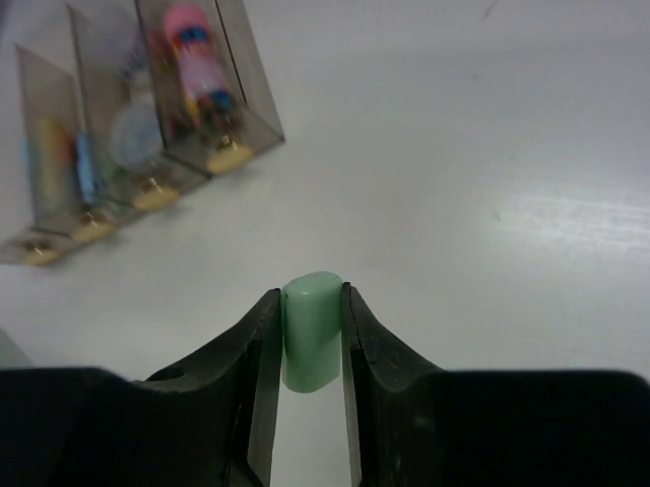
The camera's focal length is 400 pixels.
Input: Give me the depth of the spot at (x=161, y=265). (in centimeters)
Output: 37.6 centimeters
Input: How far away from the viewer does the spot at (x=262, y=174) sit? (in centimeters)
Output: 34.8 centimeters
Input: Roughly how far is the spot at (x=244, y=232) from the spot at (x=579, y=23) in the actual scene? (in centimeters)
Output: 28.9 centimeters
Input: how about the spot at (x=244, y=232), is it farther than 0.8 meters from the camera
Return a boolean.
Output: false
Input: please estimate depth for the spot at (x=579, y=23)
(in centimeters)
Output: 26.8 centimeters
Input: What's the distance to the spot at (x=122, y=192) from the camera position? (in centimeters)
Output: 34.4 centimeters
